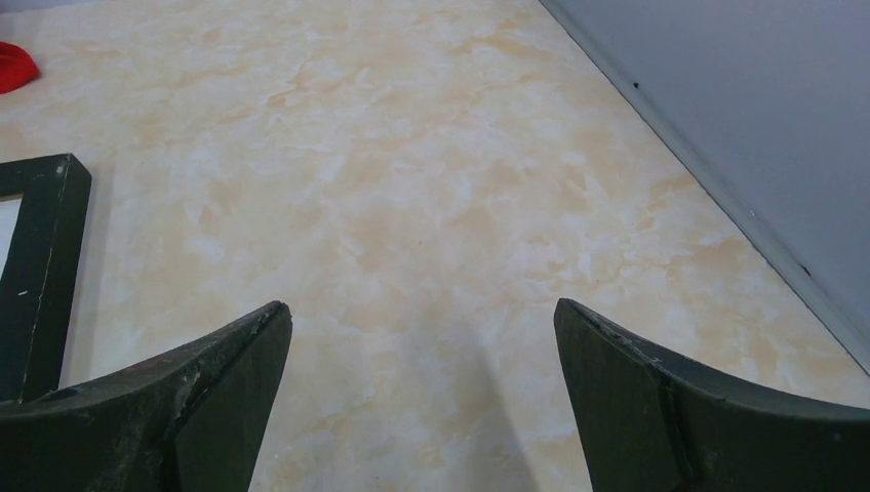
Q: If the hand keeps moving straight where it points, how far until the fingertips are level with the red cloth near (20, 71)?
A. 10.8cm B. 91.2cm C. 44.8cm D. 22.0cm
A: D
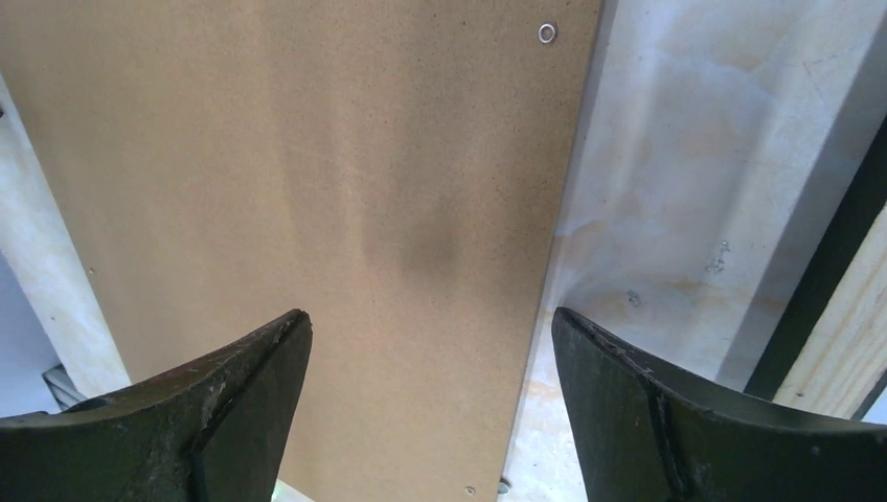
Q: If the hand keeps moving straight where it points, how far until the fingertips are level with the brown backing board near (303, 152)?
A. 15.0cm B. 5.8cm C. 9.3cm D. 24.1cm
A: B
